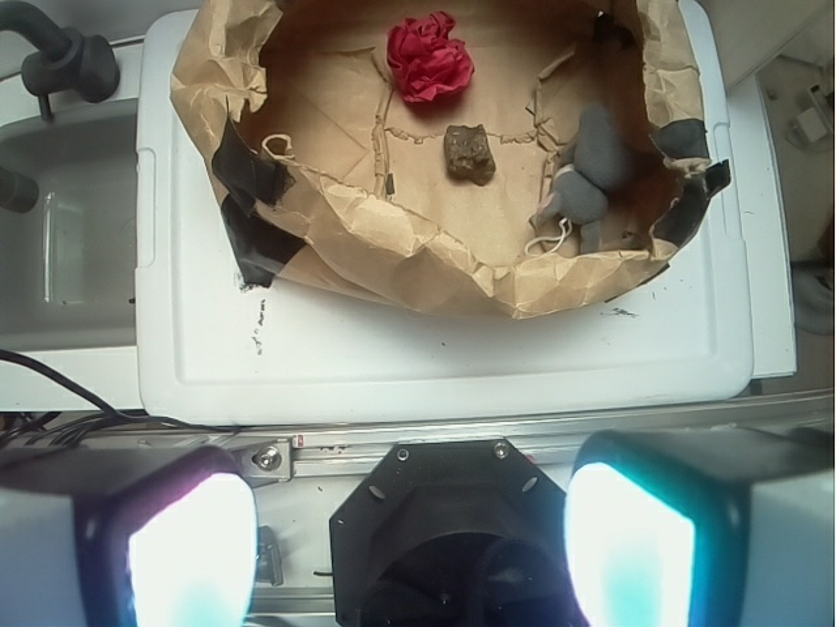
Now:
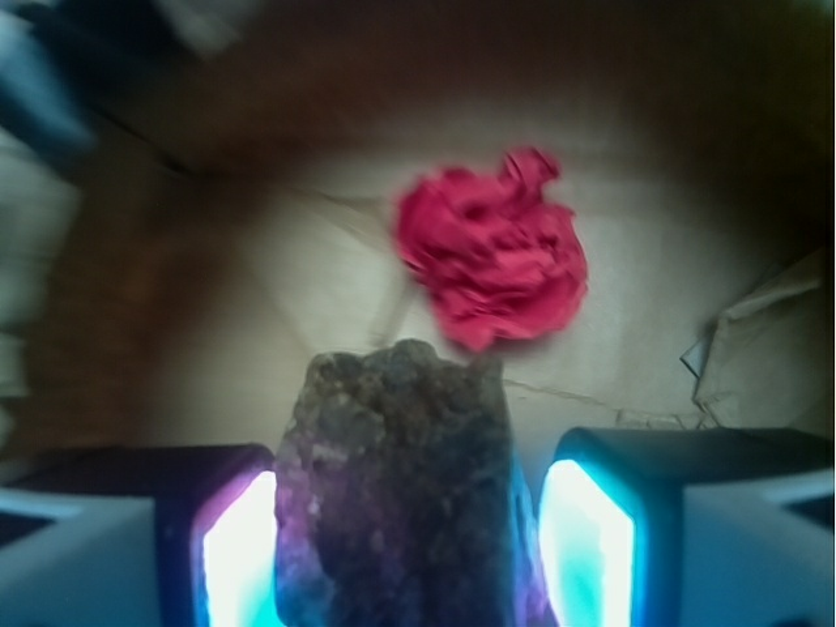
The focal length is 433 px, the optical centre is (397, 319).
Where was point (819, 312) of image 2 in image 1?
[589, 77]
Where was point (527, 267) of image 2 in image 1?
[447, 54]
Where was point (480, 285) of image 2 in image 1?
[427, 71]
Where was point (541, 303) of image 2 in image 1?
[455, 77]
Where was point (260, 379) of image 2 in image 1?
[322, 151]
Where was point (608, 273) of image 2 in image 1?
[485, 73]
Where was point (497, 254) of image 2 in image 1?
[434, 51]
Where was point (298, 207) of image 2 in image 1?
[325, 61]
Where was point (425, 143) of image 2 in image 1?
[386, 20]
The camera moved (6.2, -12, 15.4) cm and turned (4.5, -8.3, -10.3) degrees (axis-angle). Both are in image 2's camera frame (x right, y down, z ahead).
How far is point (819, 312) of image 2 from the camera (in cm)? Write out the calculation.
In image 1: (589, 77)
Lens distortion: too large to triangulate
Estimated depth ≈ 13.7 cm
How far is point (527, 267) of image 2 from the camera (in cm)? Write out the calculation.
In image 1: (447, 54)
Lens distortion: too large to triangulate
Estimated depth ≈ 11.7 cm
